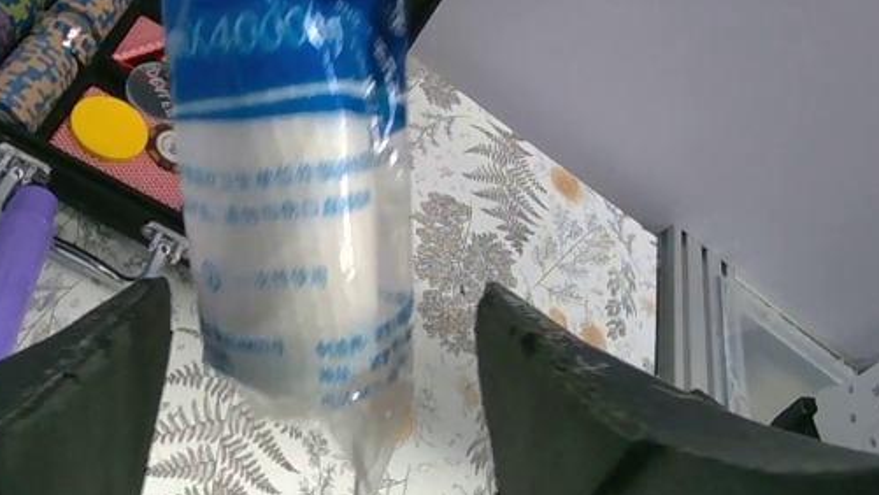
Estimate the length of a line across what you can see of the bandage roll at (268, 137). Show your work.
Physical size ≈ 3.4 cm
Edges: (177, 144), (405, 127)
Size in the image = √((405 - 177)² + (144 - 127)²) = 229 px
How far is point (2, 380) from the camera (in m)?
0.093
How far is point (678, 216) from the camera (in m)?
0.825
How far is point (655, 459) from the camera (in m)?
0.067
